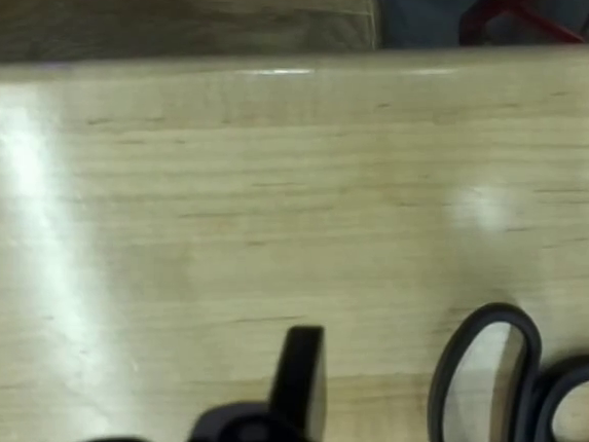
**Please report the distance between the lens and pixel [247, 265].
(A) 14.0 inches
(B) 21.1 inches
(C) 9.3 inches**
C

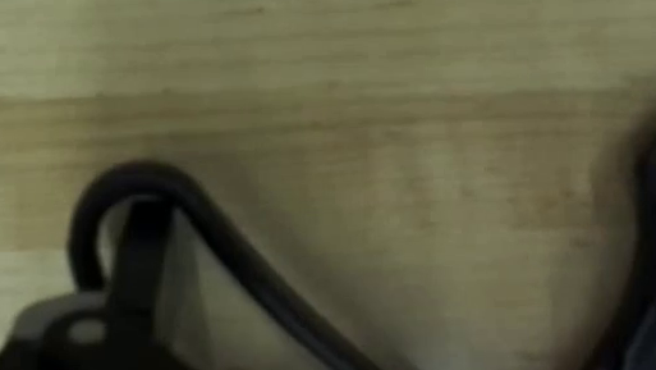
**Please report the distance between the lens and pixel [390, 343].
(A) 4.0 inches
(B) 6.7 inches**
B

